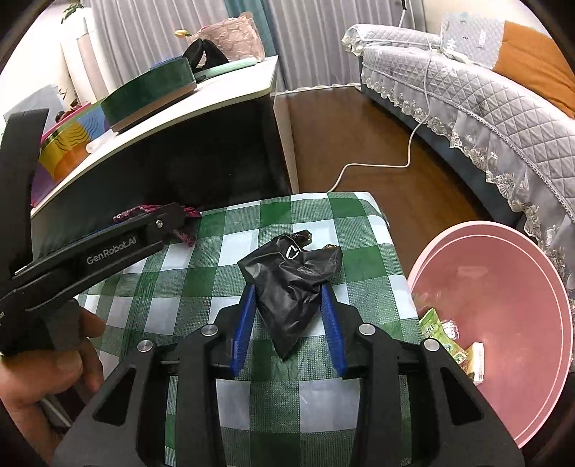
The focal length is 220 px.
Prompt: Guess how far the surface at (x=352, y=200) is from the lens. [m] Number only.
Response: 0.185

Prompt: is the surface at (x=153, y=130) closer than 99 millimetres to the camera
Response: no

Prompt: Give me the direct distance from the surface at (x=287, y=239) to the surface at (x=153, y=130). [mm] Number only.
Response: 142

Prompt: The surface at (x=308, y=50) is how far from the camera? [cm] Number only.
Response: 142.1

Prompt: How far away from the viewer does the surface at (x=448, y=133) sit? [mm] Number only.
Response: 517

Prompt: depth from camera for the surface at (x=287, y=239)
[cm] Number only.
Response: 13.7

